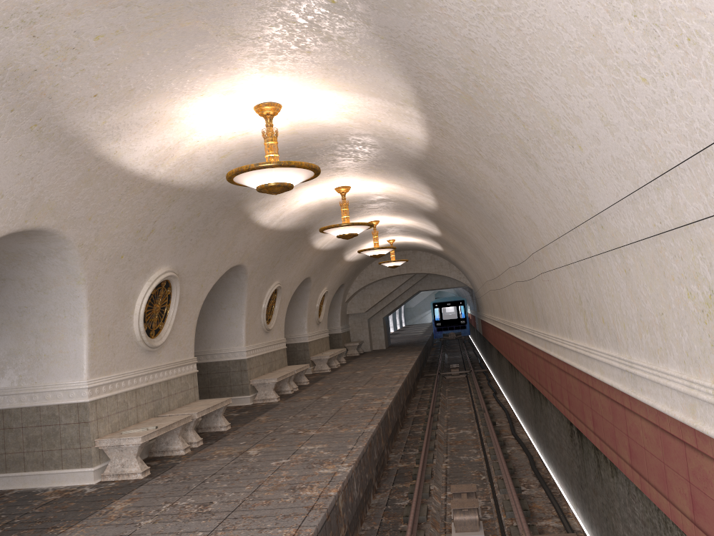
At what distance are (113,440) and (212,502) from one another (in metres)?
2.05

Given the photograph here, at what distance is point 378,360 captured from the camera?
72.4 ft

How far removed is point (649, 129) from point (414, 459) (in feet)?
31.9

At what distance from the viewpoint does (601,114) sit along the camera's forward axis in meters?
3.05

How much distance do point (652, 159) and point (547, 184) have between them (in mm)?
2006

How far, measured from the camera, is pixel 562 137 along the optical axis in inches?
149

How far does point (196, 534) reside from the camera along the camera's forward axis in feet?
17.5

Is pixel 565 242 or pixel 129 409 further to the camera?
pixel 129 409

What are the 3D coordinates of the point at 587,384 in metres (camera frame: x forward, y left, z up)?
(5.85, -2.13, -1.07)

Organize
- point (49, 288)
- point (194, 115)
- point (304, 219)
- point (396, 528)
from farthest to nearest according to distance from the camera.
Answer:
1. point (304, 219)
2. point (396, 528)
3. point (49, 288)
4. point (194, 115)

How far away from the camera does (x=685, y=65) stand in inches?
85.1

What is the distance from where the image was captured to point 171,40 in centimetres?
500

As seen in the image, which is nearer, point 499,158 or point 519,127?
point 519,127

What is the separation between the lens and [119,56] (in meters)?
5.01

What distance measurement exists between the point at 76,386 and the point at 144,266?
1.80 metres

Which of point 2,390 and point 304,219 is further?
point 304,219

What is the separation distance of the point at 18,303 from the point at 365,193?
21.7 ft

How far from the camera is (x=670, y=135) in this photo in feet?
8.29

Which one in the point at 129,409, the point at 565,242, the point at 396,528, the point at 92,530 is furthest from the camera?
the point at 129,409

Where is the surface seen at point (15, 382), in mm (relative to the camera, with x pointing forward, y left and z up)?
(7786, 4207, -1408)

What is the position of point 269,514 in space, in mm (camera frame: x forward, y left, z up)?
(5693, 783, -2208)

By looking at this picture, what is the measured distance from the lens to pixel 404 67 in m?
4.97

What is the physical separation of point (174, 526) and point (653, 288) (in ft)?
14.6
